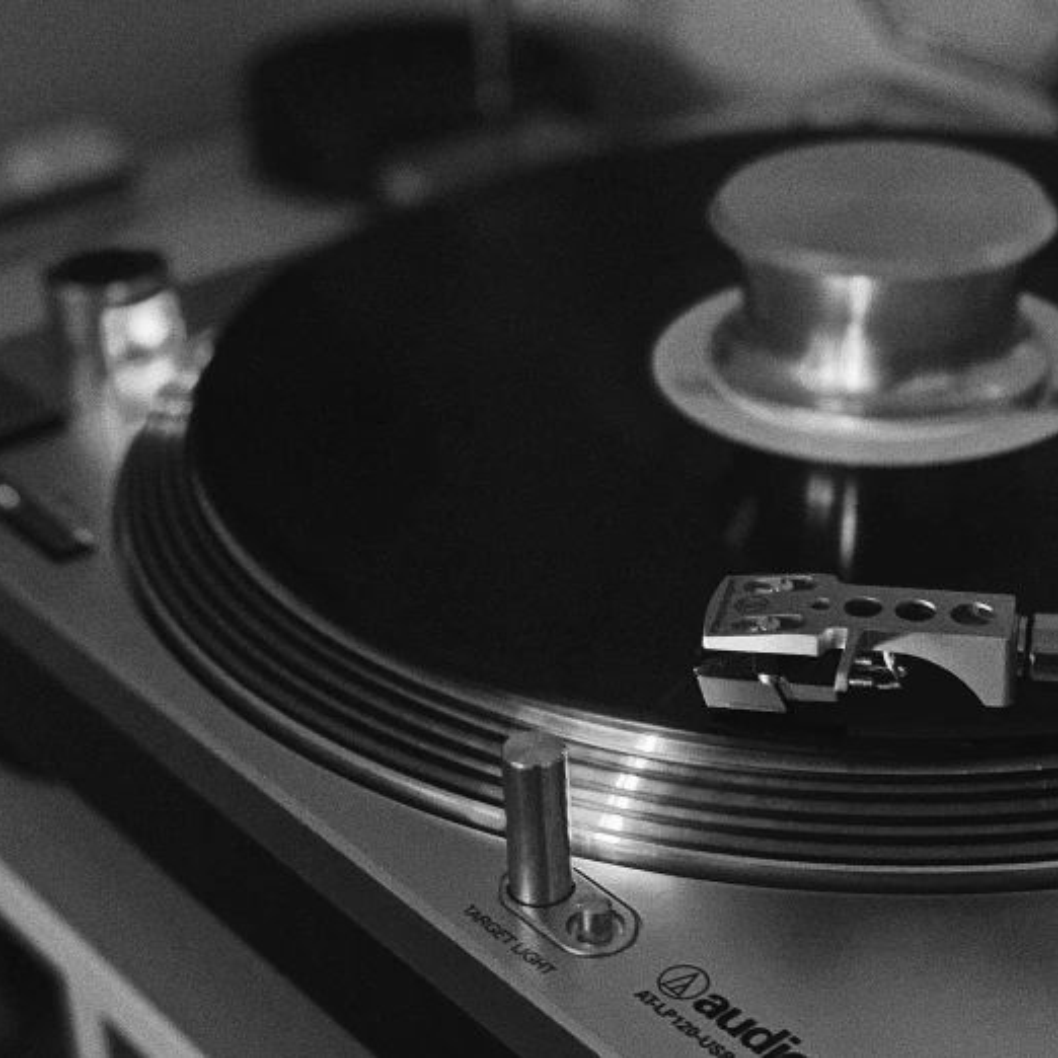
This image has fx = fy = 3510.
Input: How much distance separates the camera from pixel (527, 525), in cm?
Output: 69.1
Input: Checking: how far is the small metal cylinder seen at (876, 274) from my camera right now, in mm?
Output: 718
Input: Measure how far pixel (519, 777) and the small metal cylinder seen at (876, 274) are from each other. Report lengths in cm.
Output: 16.4
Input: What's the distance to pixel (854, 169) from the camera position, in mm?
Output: 759
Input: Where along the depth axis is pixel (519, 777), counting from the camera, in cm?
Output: 60.2
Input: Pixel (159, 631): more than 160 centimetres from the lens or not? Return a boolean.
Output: False
